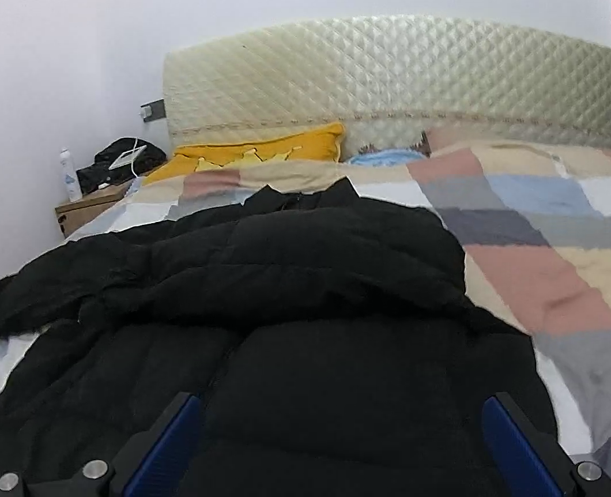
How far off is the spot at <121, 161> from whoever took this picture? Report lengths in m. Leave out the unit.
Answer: 1.382
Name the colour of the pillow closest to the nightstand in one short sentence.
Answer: The pillow is yellow-orange.
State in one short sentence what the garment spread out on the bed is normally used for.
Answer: It is worn to keep a person warm in cold weather.
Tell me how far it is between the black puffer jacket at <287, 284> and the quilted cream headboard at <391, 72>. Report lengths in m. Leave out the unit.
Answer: 1.001
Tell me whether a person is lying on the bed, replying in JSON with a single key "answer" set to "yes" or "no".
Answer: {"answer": "no"}
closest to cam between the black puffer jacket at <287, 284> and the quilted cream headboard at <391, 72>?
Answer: black puffer jacket
